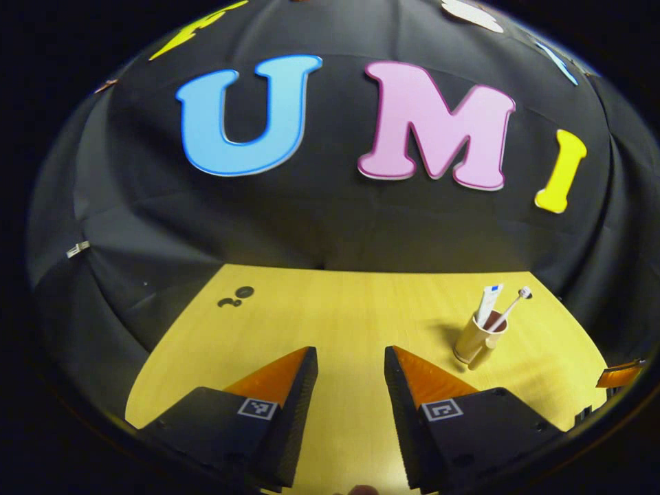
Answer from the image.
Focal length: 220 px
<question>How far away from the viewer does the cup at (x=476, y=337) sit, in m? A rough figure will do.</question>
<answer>0.29 m.</answer>
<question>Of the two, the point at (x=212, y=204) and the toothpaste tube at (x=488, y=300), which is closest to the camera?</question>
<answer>The toothpaste tube at (x=488, y=300).</answer>
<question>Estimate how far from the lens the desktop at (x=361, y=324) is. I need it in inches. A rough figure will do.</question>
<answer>17 in.</answer>
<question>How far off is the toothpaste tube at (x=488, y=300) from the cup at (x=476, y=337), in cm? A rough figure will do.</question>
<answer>8 cm.</answer>
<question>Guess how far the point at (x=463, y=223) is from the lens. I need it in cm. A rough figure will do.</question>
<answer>47 cm.</answer>
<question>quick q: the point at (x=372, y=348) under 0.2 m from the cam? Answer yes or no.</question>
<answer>No.</answer>
